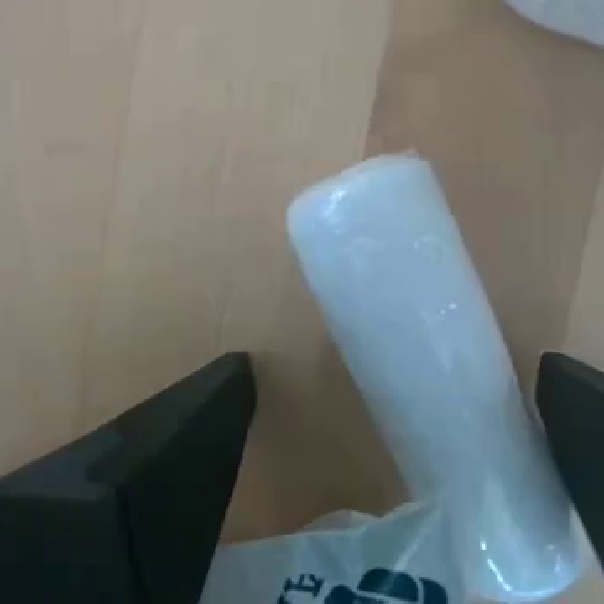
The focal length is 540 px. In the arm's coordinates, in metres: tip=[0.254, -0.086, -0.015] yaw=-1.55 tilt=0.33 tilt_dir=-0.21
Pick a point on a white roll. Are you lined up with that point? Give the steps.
White roll: at (428, 418)
Going straight down, the gripper lands at: (390, 395)
Error right in the image ≈ 0.005 m
Error up in the image ≈ -0.002 m
Image right, in the arm's axes = (cos(yaw), sin(yaw)) = (cos(-1.55), sin(-1.55)) = (0.021, -1.000)
Image up, in the arm's axes = (-sin(yaw), cos(yaw)) = (1.000, 0.021)
Move = error right × image right + error up × image up = 0.005 × (0.021, -1.000) + (-0.002) × (1.000, 0.021) = (-0.002, -0.005) m
Target = tip + move = (0.254, -0.086) + (-0.002, -0.005) = (0.252, -0.091) m
Distance to move = √((-0.002)² + (-0.005)²) = 0.005 m
Lined up (within 0.02 m)? 0.005 < 0.02, so yes
